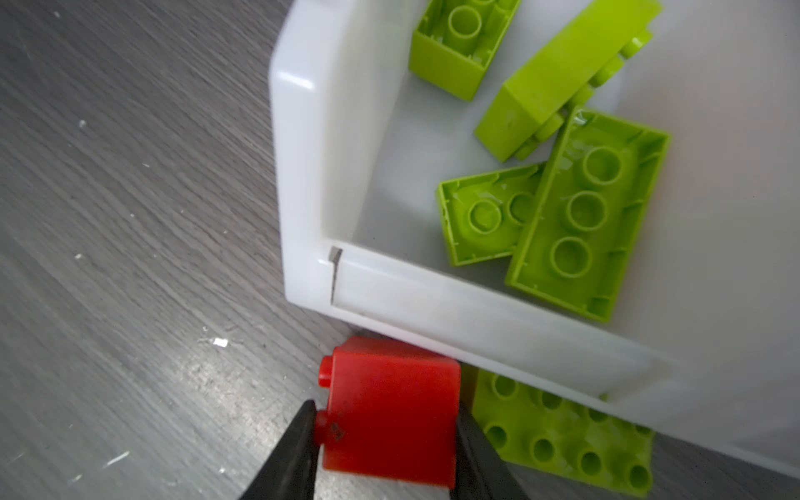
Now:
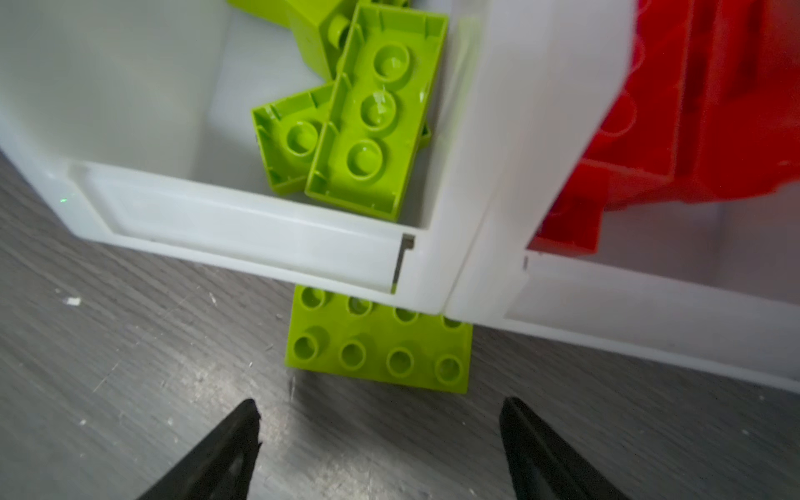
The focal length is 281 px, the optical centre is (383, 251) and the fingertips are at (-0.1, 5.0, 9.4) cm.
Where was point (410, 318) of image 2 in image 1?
[601, 421]
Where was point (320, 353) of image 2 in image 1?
[512, 443]
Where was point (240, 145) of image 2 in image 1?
[404, 206]
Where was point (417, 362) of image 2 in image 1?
[607, 465]
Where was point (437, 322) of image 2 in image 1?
[629, 428]
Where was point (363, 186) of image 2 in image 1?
[568, 283]
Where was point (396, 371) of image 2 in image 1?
[585, 471]
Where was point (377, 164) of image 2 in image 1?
[584, 264]
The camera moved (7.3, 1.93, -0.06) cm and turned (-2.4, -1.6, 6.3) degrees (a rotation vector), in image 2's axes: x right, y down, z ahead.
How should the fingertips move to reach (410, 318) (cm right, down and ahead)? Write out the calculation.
Match in image 1: (601, 421)
Lens distortion: small
With the camera's turn undone = (601, 421) rotated by (2.4, 1.6, -6.3) degrees = (626, 384)
Shift in x = 626 - 410 = 216 px
Pixels from centre = 626 - 383 = 243 px
Depth = (focal length × move right - pixels from centre × move ahead) / shift = (281 × 7.3 - 243 × (-0.06)) / 216 = (2051.3 - (-14.58)) / 216 = 2065.88 / 216 = 9.6 cm
Right of the camera = (x - centre x) × depth / focal length = (410 - 383) × 9.6 / 281 = 0.9 cm
Down from the camera = (y - centre y) × depth / focal length = (318 - 251) × 9.6 / 281 = 2.3 cm
From the fingertips = (right, down, depth) - fingertips = (0.9, 2.3, 9.6) - (-0.1, 5.0, 9.4) = (1.0, -2.7, 0.2) cm
Would closing now pinch that exact spot? no
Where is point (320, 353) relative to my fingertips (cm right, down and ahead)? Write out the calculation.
Match in image 1: (512, 443)
Lens distortion: small
With the camera's turn undone = (512, 443) rotated by (2.4, 1.6, -6.3) degrees = (538, 413)
Shift in x = 538 - 320 = 218 px
Pixels from centre = 538 - 383 = 155 px
Depth = (focal length × move right - pixels from centre × move ahead) / shift = (281 × 7.3 - 155 × (-0.06)) / 218 = (2051.3 - (-9.3)) / 218 = 2060.6 / 218 = 9.5 cm
Right of the camera ≈ -2.1 cm
Down from the camera ≈ 3.2 cm
From the fingertips = (right, down, depth) - fingertips = (-2.1, 3.2, 9.5) - (-0.1, 5.0, 9.4) = (-2.0, -1.8, 0.1) cm
Would closing now pinch that exact spot? maybe
